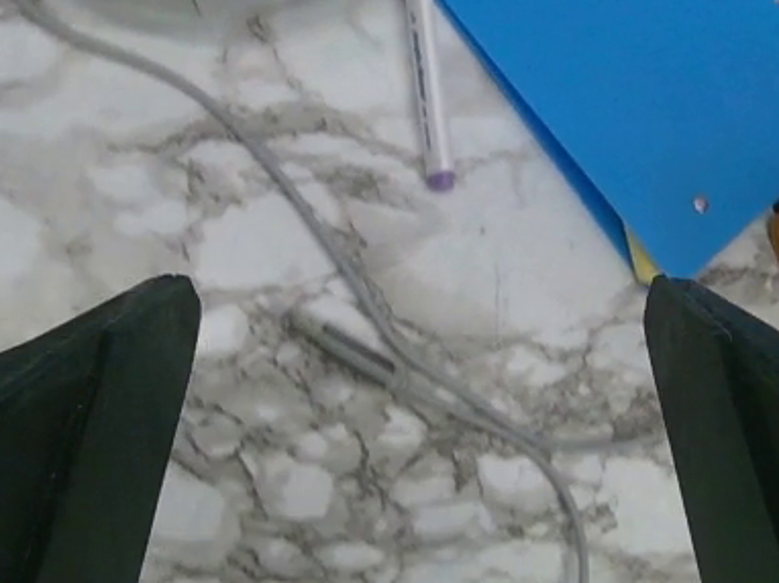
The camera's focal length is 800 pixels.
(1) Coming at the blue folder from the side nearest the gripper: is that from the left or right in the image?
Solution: left
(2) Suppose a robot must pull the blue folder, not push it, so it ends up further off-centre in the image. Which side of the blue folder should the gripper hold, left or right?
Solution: right
